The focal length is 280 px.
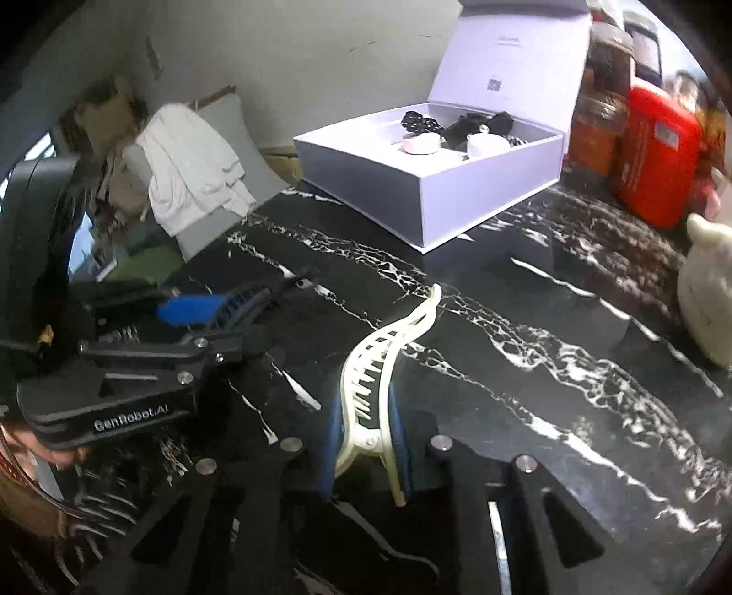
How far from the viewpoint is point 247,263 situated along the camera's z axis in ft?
0.750

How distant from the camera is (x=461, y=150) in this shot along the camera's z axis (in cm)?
30.8

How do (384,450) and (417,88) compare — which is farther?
(417,88)

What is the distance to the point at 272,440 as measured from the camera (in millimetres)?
127

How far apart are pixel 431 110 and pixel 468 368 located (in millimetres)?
400

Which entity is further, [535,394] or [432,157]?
[432,157]

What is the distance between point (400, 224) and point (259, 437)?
16.8 centimetres

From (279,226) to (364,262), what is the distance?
0.373 ft

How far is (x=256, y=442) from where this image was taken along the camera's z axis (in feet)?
0.418

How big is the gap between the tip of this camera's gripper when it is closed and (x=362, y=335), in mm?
40

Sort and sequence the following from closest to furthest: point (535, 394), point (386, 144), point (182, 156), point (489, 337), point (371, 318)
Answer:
1. point (535, 394)
2. point (489, 337)
3. point (371, 318)
4. point (386, 144)
5. point (182, 156)

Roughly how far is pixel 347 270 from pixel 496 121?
264 mm

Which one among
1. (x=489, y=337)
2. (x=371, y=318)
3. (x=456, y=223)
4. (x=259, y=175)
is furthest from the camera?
(x=259, y=175)

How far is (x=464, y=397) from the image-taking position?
12.5 centimetres

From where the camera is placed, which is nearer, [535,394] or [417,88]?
[535,394]

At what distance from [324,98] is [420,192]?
72.6 cm

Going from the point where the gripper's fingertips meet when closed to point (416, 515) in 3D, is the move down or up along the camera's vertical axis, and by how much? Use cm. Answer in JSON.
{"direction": "down", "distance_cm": 4.7}

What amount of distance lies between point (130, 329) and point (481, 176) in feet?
1.123

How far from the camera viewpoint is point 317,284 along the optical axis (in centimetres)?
19.3

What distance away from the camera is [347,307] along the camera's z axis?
174 millimetres

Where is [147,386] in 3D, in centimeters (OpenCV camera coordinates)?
(-8.0, 2.6, 7.9)

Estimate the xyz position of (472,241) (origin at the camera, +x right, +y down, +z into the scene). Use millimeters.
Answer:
(81, -56, 194)

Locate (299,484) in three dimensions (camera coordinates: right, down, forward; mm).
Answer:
(-17, 45, 65)

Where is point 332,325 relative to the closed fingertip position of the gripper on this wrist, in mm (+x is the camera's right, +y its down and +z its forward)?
(-20, -31, 38)

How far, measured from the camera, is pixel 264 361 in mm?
160

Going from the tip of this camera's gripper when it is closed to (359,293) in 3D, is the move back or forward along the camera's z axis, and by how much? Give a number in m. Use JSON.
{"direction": "forward", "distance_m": 0.051}

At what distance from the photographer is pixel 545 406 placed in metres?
0.112
